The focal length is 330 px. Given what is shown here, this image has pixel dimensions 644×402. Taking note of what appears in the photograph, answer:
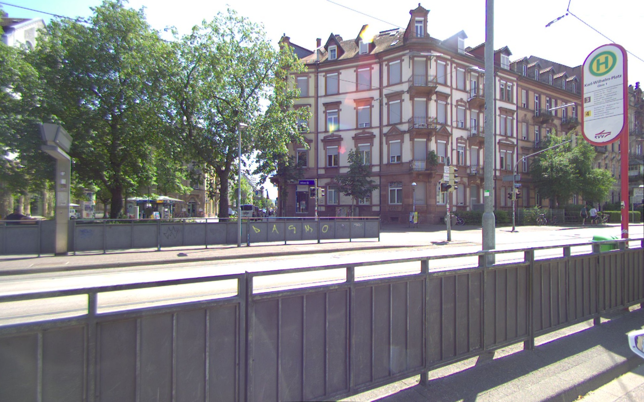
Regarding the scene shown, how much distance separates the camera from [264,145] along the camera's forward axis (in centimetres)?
1987

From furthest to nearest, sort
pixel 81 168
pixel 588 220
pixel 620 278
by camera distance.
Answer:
pixel 588 220, pixel 81 168, pixel 620 278

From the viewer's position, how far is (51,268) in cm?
750

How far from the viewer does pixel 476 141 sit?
3384 cm

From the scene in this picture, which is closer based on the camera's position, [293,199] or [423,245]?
[423,245]

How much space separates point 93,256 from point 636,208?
58928 mm

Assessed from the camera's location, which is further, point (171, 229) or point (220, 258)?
point (171, 229)

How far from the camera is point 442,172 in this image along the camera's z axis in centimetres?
1525

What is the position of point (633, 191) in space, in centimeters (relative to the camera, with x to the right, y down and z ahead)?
(4142, -151, 4424)

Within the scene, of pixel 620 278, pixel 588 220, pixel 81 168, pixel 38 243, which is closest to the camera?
pixel 620 278

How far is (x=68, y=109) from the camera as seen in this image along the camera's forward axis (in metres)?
17.9

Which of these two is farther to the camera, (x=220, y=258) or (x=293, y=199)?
(x=293, y=199)

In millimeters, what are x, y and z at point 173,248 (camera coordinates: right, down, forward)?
(-4673, 1335, 10255)

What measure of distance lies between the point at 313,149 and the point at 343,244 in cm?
2390

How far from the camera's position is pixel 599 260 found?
4.07 m

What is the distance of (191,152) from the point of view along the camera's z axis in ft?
59.4

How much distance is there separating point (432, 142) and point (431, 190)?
4278 mm

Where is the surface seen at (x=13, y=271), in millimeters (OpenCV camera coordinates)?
(-6812, 1444, 7240)

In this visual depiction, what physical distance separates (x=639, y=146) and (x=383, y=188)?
171 feet

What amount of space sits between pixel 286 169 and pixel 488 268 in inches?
935

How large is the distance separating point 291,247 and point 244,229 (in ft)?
6.78

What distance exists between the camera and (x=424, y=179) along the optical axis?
30271mm

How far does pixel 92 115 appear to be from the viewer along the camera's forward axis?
1590cm
